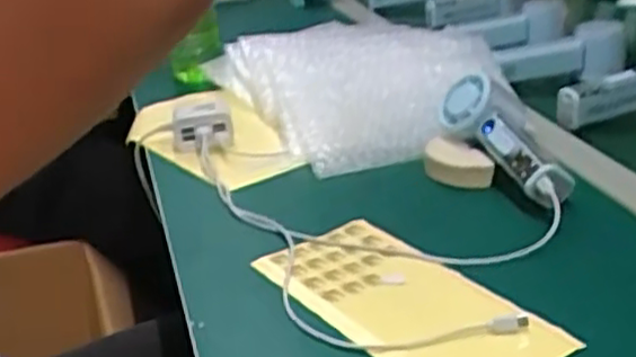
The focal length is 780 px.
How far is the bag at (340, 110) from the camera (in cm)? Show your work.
Edge pixels: (225, 88), (487, 45)
Actual size ~ 28.5 cm
Apparent size = sqrt((487 - 225)**2 + (88 - 45)**2) = 266 px
Distance = focal length * actual size / apparent size = 780 * 28.5 / 266 = 83.6 cm
